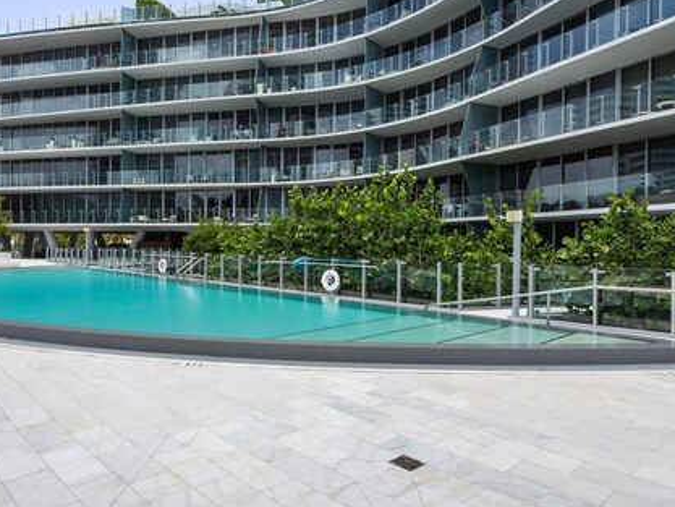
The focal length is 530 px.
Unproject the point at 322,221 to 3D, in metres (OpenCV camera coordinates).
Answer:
(-0.57, -1.19, 19.68)

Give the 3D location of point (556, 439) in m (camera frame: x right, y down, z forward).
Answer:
(2.08, 1.78, 5.25)

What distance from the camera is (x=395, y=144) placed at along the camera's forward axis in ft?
103

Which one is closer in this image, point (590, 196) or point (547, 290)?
point (547, 290)

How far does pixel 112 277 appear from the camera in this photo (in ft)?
91.0

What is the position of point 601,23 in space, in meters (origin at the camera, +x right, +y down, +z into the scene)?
(8.87, -7.77, 18.83)

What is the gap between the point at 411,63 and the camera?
94.7ft

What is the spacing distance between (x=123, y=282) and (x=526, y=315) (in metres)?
18.8

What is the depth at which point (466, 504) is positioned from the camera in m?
3.86

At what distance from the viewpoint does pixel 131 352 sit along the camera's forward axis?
8.91 meters

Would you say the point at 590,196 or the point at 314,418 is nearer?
the point at 314,418

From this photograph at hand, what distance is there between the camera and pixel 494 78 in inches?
933

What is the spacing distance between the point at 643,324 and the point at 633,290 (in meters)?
1.04

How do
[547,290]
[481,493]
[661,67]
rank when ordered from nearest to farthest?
[481,493], [547,290], [661,67]

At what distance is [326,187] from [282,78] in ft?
25.4

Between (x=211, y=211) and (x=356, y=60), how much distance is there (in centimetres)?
1390

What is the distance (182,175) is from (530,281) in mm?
29117

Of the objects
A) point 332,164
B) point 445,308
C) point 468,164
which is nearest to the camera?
point 445,308

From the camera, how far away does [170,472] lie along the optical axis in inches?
165

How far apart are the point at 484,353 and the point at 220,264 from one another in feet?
52.9

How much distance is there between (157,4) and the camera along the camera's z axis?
134 feet

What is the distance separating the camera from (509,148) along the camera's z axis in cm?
2198

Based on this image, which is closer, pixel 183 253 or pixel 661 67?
pixel 661 67
